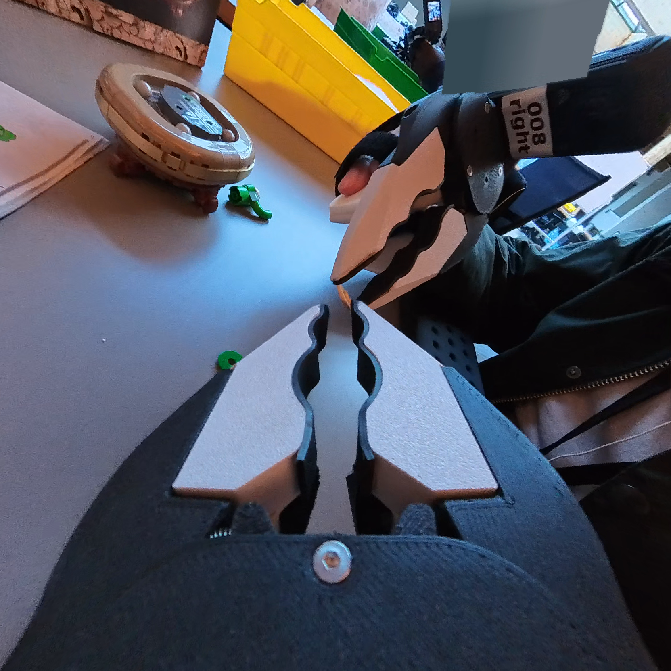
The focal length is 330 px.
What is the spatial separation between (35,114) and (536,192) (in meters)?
1.359

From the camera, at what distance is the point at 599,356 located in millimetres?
297

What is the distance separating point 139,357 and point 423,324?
244 mm

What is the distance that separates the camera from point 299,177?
399 millimetres

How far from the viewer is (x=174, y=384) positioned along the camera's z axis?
172 millimetres

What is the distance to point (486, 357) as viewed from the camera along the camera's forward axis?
459mm

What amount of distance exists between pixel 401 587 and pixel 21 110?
330mm

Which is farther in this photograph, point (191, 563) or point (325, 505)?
point (325, 505)

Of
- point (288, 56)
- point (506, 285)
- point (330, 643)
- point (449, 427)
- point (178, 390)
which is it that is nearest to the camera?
point (330, 643)

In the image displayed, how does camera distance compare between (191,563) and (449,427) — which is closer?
(191,563)

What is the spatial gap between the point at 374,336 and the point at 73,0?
43.4 centimetres

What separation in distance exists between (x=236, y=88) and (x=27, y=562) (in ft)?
1.735

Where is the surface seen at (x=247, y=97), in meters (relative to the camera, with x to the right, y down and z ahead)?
(-0.120, -0.327, 0.449)

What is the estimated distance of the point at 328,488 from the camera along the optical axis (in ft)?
0.613

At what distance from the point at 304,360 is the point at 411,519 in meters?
0.054

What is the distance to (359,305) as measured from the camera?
5.00 inches

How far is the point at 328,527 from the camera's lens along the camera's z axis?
175mm

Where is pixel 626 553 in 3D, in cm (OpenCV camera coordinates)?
(16.2, 12.2, 17.7)

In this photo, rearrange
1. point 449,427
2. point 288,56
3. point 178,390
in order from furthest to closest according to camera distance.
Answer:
point 288,56 → point 178,390 → point 449,427

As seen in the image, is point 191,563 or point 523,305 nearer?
point 191,563

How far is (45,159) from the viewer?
0.207 meters

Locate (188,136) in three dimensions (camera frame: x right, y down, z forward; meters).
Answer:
(-0.094, -0.128, 0.212)

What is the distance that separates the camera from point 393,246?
0.207 metres
